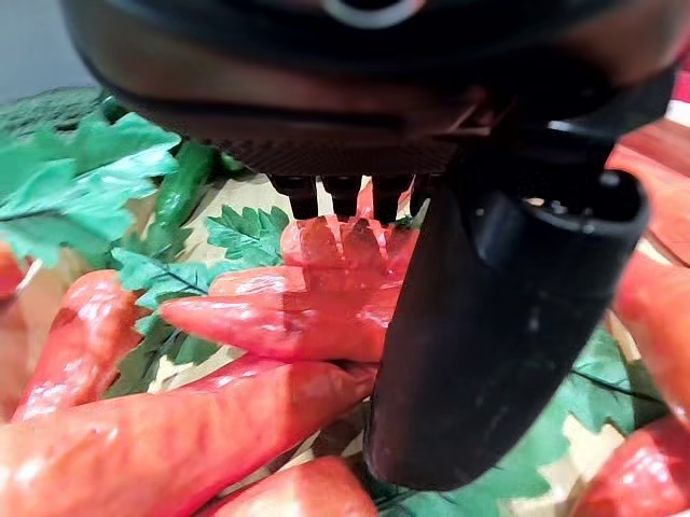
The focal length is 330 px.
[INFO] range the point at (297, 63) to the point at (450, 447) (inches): 2.9
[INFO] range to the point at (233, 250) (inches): 7.7
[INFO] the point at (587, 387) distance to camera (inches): 4.2
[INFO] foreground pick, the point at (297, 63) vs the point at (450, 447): point at (297, 63)
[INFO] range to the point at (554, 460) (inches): 3.7
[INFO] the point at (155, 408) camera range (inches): 3.3
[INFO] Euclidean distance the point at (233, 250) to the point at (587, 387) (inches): 7.2
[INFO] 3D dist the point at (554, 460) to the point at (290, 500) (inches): 2.9
